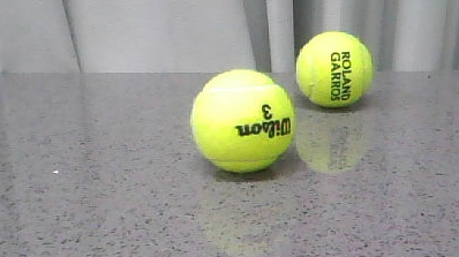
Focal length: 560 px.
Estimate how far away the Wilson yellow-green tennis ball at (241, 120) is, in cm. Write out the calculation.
Physical span ≈ 6.6 cm
Opposite edges: (205, 157), (277, 85)
Span in pixels = √((277 − 205)² + (157 − 85)²) = 102 px
Distance = focal length × physical span / span in pixels = 560 × 6.6 / 102 = 36.2 cm
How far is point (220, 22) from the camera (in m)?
0.624
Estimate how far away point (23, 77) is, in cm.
62.6
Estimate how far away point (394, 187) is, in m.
0.362
